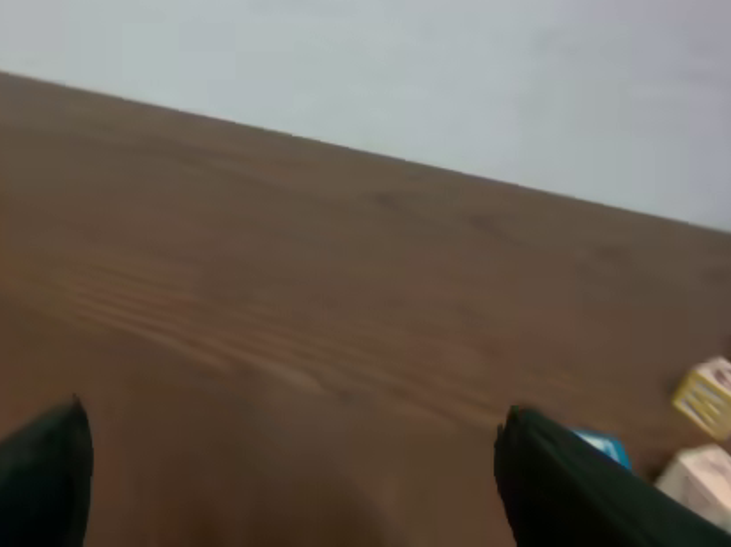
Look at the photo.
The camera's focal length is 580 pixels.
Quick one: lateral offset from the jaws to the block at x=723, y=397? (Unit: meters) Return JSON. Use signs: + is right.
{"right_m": 0.244}

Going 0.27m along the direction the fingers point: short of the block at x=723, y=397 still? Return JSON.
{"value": false}

